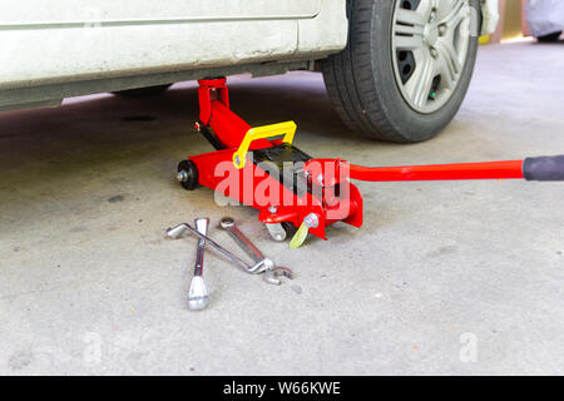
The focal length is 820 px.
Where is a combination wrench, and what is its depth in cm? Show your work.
Pixel: (223, 251)
Edges: (168, 228), (272, 268)
Apparent size = √((272 − 168)² + (268 − 228)²) = 111 px
Actual size ≈ 19.2 cm
Distance from the camera = focal length × actual size ÷ apparent size = 820 × 19.2 ÷ 111 = 141.8 cm
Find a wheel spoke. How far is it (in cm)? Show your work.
Pixel: (421, 78)
Edges: (417, 105), (426, 49)
Apparent size = √((426 − 417)² + (105 − 49)²) = 57 px
Actual size ≈ 14.2 cm
Distance from the camera = focal length × actual size ÷ apparent size = 820 × 14.2 ÷ 57 = 204.3 cm
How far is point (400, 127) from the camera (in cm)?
201.4
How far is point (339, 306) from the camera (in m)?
1.316
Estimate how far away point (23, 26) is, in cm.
136.9
